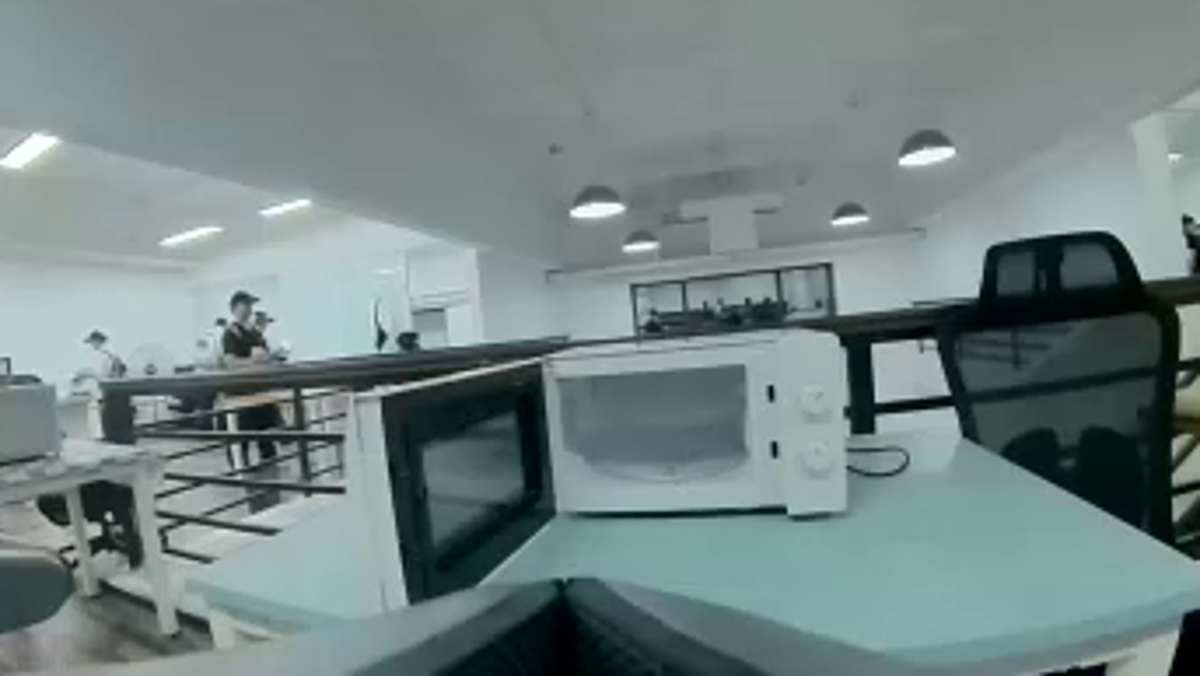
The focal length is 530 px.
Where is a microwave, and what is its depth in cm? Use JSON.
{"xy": [722, 425], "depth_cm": 81.7}
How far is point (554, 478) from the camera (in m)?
0.860
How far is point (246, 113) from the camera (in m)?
2.851
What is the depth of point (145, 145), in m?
2.528
